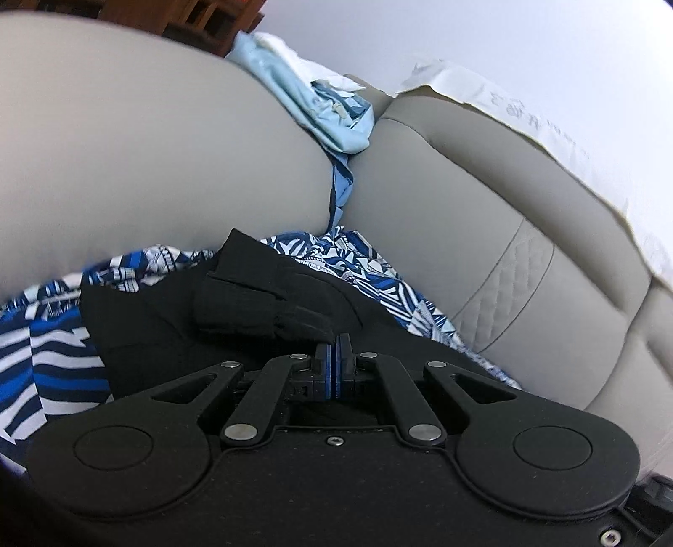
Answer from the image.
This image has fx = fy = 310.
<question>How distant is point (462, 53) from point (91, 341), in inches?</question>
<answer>A straight line from point (91, 341) to point (462, 53) would be 36.7 in long.</answer>
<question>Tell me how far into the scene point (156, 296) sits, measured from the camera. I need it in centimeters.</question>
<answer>The camera sees point (156, 296) at a depth of 19.9 cm.</answer>
